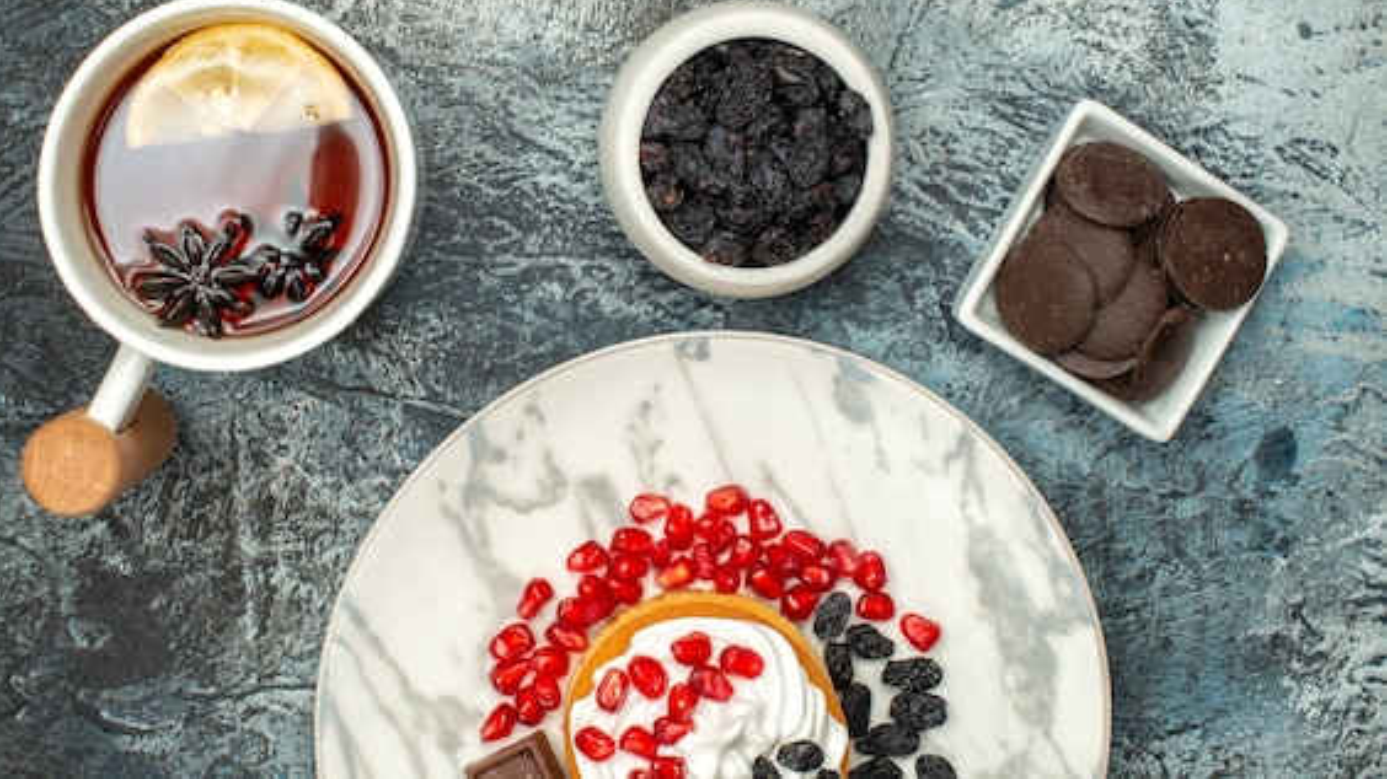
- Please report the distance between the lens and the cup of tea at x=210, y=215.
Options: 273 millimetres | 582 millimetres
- 582 millimetres
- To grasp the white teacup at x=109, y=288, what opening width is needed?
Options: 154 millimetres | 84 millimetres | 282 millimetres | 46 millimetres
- 84 millimetres
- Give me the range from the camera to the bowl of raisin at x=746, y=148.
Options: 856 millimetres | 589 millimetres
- 589 millimetres
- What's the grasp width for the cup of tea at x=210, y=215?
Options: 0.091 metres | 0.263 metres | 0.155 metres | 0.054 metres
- 0.091 metres
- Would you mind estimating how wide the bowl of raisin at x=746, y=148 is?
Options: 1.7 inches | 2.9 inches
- 2.9 inches
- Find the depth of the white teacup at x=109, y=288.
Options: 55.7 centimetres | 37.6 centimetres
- 55.7 centimetres
